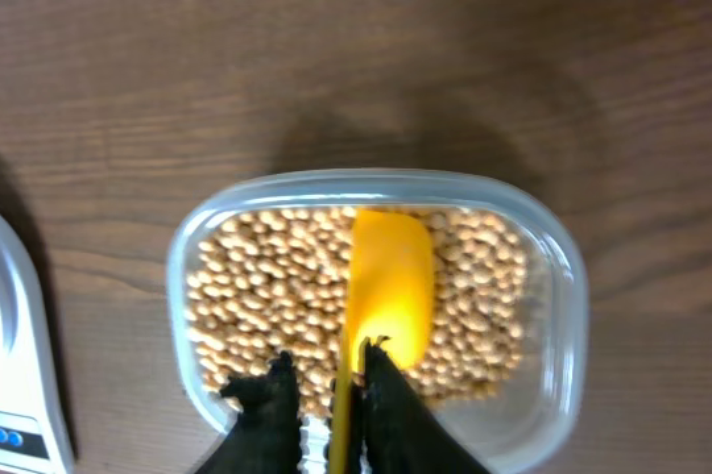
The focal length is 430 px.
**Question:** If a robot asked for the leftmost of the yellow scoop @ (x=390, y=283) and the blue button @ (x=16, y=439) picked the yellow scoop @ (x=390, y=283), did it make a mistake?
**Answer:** yes

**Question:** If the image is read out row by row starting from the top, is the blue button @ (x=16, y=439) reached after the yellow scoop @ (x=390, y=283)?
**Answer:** yes

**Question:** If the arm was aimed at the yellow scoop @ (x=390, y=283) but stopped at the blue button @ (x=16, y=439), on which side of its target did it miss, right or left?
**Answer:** left

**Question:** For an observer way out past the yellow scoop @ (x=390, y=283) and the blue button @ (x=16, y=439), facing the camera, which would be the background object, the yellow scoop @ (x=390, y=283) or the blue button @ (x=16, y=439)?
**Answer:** the yellow scoop

